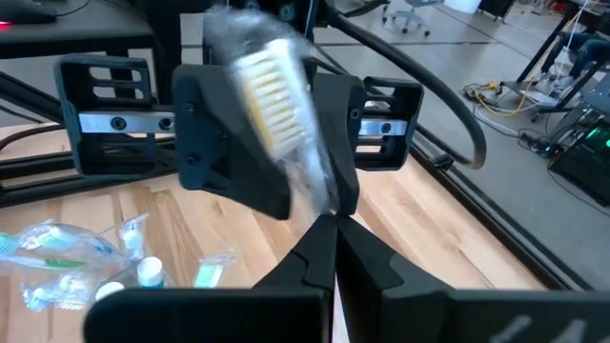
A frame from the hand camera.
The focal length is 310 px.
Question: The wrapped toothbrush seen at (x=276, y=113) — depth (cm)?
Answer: about 10.9 cm

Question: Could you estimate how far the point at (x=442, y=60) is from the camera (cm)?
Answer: about 397.2 cm

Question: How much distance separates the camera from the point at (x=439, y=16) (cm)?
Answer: about 533.3 cm

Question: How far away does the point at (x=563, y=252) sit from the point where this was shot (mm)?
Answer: about 1913 mm

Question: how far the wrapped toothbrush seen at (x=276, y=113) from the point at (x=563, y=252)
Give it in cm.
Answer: about 248.7 cm

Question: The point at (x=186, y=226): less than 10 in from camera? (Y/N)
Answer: N

